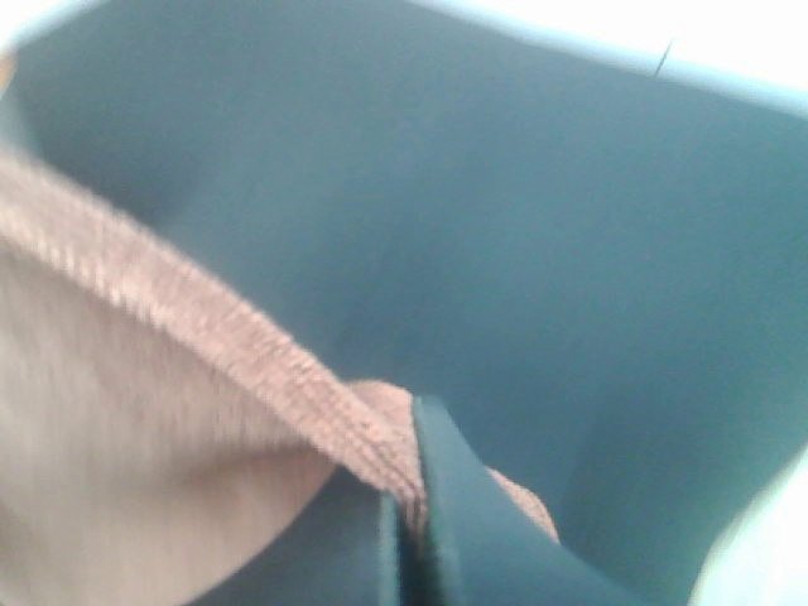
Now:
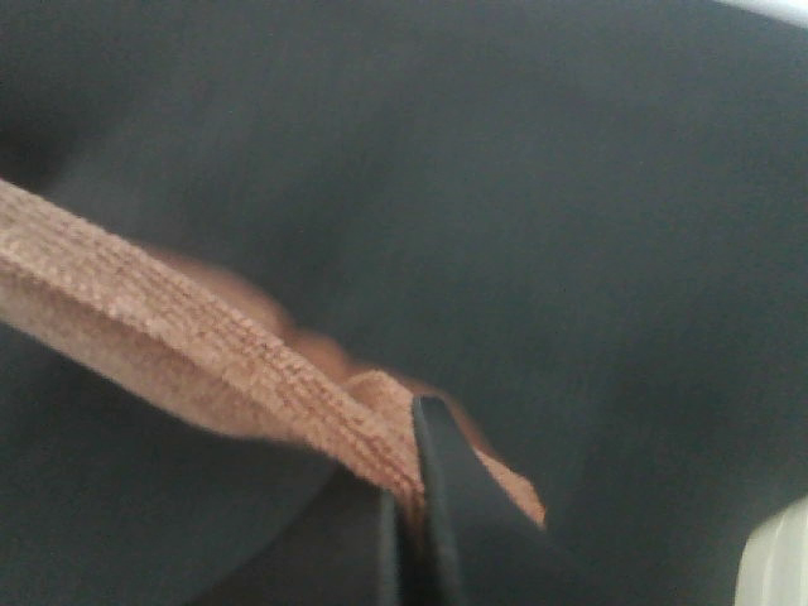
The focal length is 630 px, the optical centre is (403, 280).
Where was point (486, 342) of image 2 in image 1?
[478, 421]
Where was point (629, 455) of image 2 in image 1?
[600, 514]
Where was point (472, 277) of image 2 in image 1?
[465, 365]
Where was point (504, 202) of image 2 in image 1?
[490, 300]
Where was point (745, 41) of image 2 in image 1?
[686, 160]
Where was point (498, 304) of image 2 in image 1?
[487, 388]
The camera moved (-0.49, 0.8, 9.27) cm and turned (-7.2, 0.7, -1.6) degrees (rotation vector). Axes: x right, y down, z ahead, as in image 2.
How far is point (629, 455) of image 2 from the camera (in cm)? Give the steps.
Same point in image 1: (600, 514)
Lens distortion: small
Without the rotation = (600, 514) rotated by (7.2, -0.7, 1.6) degrees = (579, 432)
Disparity in x = 579 - 629 = -50 px
Pixels from centre = 579 - 403 = 176 px
Depth = (focal length · move right - pixels from centre · move ahead) / disparity = (630 · (-0.49) - 176 · 9.27) / (-50) = (-308.7 - 1631.52) / (-50) = -1940.22 / (-50) = 38.8 cm
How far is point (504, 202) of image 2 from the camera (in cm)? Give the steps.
Same point in image 1: (490, 300)
Lens distortion: small
Without the rotation = (490, 300) rotated by (7.2, -0.7, 1.6) degrees = (483, 223)
Disparity in x = 483 - 504 = -21 px
Pixels from centre = 483 - 403 = 80 px
Depth = (focal length · move right - pixels from centre · move ahead) / disparity = (630 · (-0.49) - 80 · 9.27) / (-21) = (-308.7 - 741.6) / (-21) = -1050.3 / (-21) = 50.0 cm
